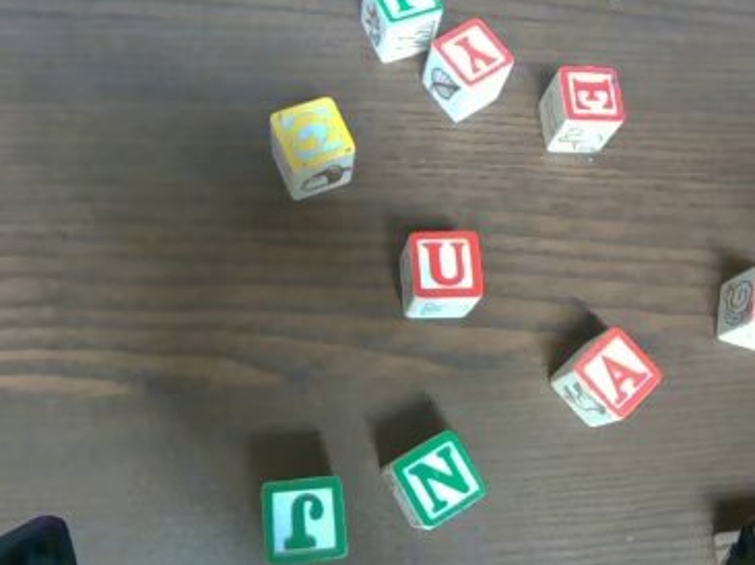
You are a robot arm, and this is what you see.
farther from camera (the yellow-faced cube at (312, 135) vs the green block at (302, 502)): yellow-faced cube
